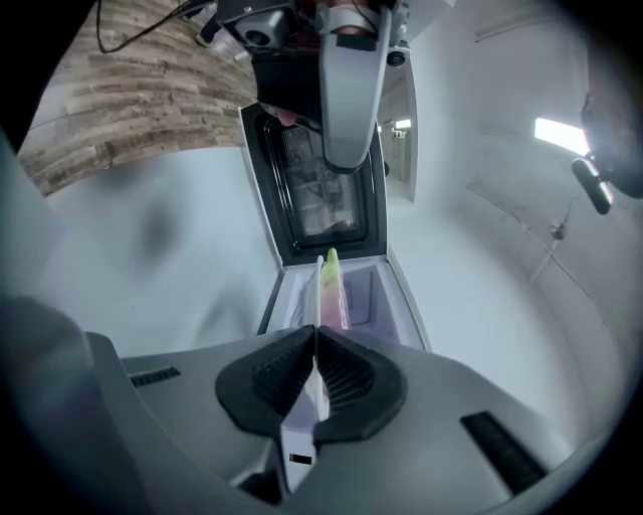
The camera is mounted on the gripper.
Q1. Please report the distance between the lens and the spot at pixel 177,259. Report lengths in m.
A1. 0.123 meters.

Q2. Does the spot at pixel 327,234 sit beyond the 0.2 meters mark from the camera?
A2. Yes.

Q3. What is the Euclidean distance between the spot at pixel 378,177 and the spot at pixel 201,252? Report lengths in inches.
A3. 11.7 inches.

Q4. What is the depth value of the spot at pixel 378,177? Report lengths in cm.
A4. 24.7 centimeters.

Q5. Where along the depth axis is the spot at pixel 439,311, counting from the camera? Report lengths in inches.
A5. 41.8 inches.

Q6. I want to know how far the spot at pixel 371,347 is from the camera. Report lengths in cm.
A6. 7.0 centimeters.

